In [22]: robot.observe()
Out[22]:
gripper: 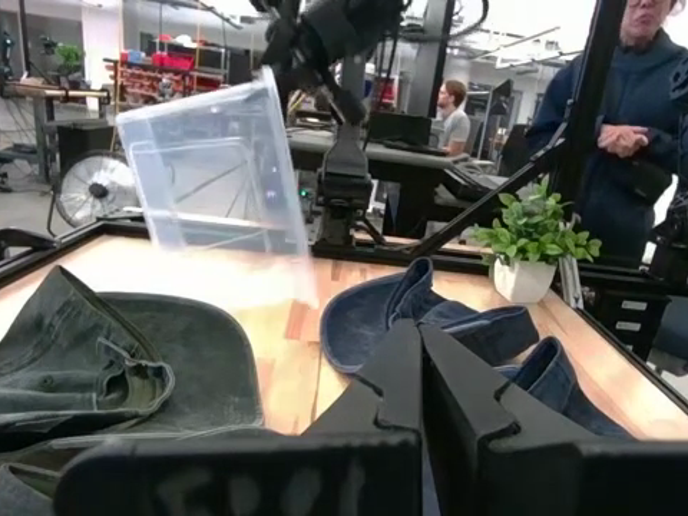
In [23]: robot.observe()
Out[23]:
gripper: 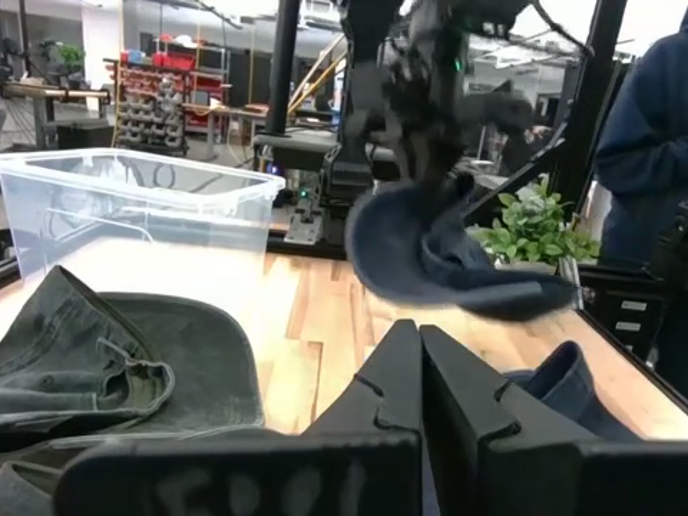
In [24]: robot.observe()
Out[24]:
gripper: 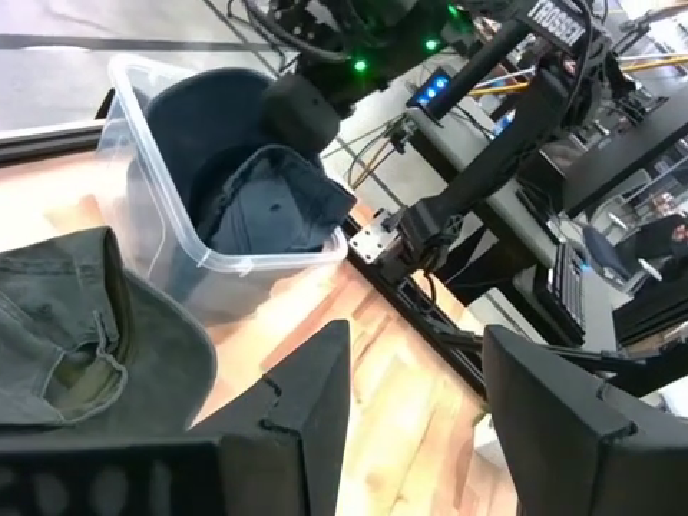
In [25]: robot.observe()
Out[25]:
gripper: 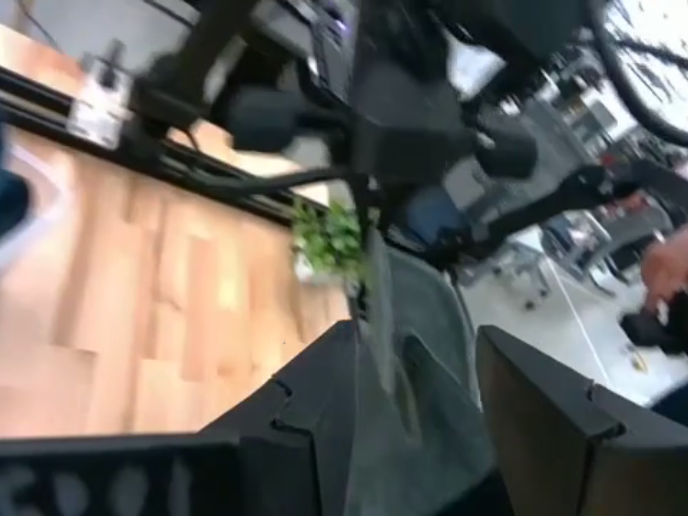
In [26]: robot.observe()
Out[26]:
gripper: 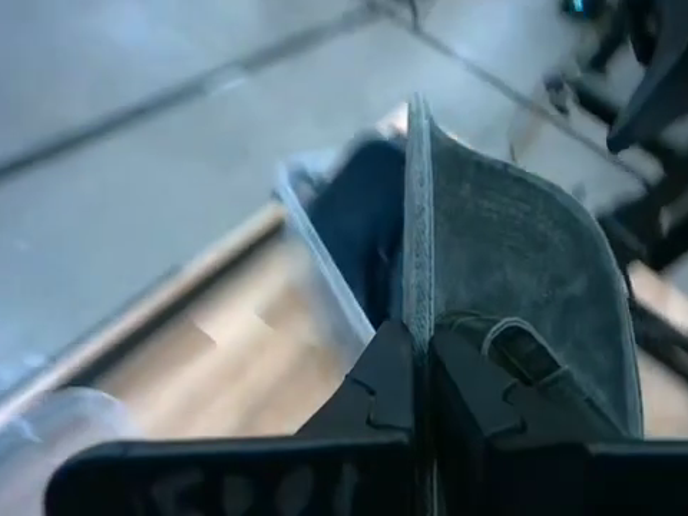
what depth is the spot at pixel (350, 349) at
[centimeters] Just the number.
55.8
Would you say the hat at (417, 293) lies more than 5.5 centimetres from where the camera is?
yes
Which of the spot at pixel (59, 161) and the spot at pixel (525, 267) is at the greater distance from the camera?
spot at pixel (59, 161)
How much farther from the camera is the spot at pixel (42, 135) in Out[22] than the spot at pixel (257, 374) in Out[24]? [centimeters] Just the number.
332.6
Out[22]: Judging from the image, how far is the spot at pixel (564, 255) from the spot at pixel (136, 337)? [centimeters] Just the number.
60.1
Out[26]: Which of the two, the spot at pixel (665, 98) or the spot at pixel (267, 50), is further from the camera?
spot at pixel (267, 50)
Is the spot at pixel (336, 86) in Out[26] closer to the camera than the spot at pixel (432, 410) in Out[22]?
no
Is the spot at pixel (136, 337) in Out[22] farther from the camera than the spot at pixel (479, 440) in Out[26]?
yes
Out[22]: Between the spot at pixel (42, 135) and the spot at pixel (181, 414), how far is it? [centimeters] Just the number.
427.9
